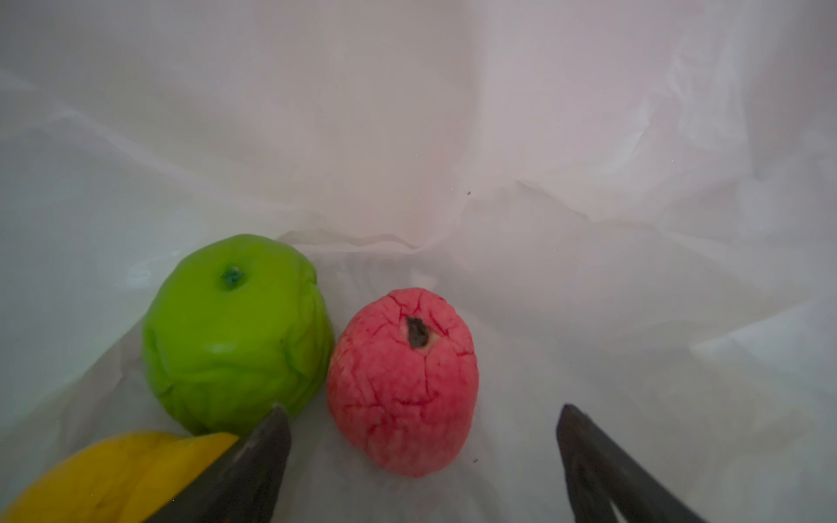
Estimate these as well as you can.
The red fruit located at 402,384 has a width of 6.0 cm.
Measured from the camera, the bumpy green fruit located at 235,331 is 11.2 cm away.
